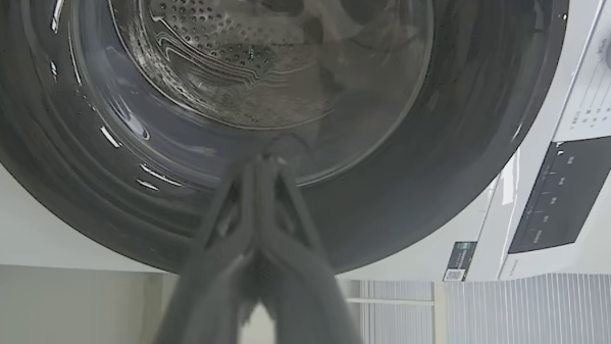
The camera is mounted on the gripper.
Estimate the camera's range to the closed door at (249, 23). Answer in centimeters.
Answer:
The depth of the closed door at (249, 23) is 47.6 centimetres.
Depth estimate for the spot at pixel (345, 88), please. Answer in centimeters.
Answer:
Measured from the camera, the spot at pixel (345, 88) is 48.4 centimetres away.
Camera distance of the spot at pixel (370, 95)? Answer in centimeters.
Answer:
The spot at pixel (370, 95) is at a depth of 47.5 centimetres.
Who's farther from the camera here, the spot at pixel (135, 306) or the spot at pixel (371, 75)?
Answer:
Comparing the spot at pixel (371, 75) and the spot at pixel (135, 306), the more distant object is the spot at pixel (135, 306).
What distance is there between the spot at pixel (414, 230) and the spot at pixel (135, 306)? Answer in centimeters.
Answer:
The distance from the spot at pixel (414, 230) to the spot at pixel (135, 306) is 133.4 centimetres.
How far does the spot at pixel (441, 166) lie from the point of view of this shot? Answer in centimeters.
Answer:
The distance from the camera to the spot at pixel (441, 166) is 46.8 centimetres.
Give the depth of the spot at pixel (378, 245) relative to the camera. Answer in centimeters.
Answer:
The estimated depth of the spot at pixel (378, 245) from the camera is 51.0 centimetres.
How far does the camera sit from the spot at pixel (414, 230)? Answer in centimeters.
Answer:
The photo places the spot at pixel (414, 230) at a depth of 49.7 centimetres.
